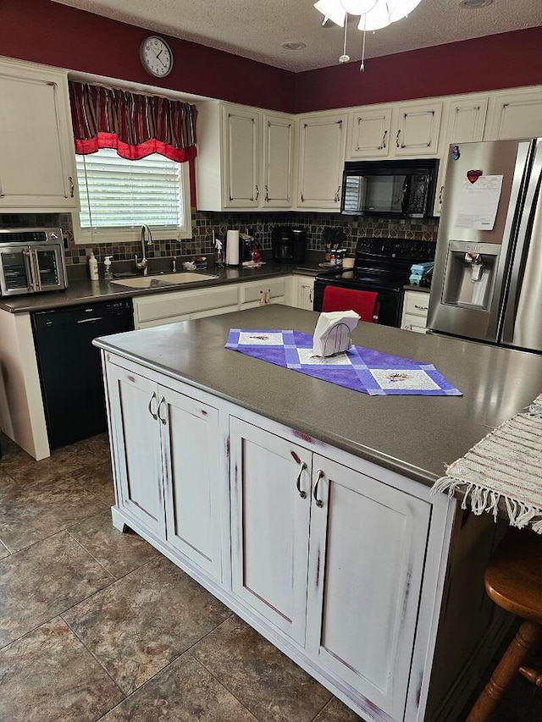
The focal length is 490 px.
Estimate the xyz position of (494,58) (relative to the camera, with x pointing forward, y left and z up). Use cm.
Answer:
(332, -152, 206)

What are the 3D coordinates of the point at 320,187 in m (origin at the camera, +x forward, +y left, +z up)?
(4.30, -0.44, 1.54)

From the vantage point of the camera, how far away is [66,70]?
2.90 m

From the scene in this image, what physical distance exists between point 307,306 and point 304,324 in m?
1.88

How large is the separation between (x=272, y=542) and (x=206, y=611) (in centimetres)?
56

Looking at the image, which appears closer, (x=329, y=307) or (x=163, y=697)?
(x=163, y=697)

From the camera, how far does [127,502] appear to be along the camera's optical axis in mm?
2213

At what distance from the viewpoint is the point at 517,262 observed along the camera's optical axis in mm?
2781

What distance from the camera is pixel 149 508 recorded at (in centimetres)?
208

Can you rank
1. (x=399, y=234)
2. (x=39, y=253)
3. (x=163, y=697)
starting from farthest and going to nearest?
(x=399, y=234) → (x=39, y=253) → (x=163, y=697)

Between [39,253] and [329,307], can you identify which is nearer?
[39,253]

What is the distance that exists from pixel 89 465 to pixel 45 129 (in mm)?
1989

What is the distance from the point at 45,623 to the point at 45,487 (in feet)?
3.24

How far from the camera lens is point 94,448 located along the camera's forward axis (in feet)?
10.2

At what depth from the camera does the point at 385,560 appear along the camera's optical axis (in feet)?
4.11

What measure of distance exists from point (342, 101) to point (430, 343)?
9.68 ft

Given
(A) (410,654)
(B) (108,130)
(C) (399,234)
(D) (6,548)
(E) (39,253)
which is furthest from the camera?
(C) (399,234)

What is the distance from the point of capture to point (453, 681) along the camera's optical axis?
142 cm

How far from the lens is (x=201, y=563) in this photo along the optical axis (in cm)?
189

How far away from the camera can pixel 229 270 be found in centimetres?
421

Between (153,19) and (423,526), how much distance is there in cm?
339

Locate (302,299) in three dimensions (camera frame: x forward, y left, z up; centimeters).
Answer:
(429, -28, 54)

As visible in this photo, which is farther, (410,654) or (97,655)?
(97,655)
